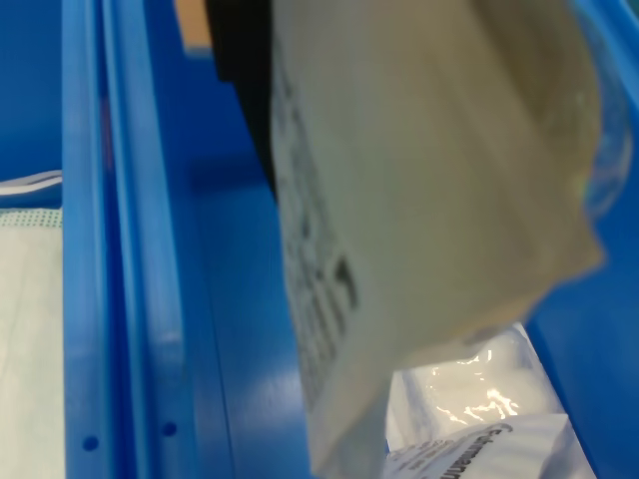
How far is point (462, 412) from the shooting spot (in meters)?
0.213

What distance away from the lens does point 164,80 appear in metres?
0.214

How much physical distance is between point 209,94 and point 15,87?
7.3 cm

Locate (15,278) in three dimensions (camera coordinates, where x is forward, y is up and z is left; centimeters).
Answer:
(25.1, -1.6, 12.3)

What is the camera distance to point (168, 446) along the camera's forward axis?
120mm

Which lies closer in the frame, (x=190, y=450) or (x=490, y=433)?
(x=190, y=450)

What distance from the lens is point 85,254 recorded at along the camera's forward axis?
5.57 inches

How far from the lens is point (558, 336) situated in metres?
0.235

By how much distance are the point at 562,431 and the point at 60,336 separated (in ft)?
0.594

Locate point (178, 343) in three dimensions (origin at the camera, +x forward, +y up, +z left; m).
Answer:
(0.132, -0.023, 0.031)

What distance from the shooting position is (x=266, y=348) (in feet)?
0.833

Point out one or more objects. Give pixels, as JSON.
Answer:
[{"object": "sachet", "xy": [419, 200]}]

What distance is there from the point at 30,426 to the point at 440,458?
14.4 cm

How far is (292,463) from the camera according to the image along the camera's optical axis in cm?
23.1

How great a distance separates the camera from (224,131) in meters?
0.275

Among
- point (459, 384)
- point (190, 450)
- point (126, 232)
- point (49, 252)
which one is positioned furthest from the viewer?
point (49, 252)

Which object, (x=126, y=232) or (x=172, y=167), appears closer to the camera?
(x=126, y=232)

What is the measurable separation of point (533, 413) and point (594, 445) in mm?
32
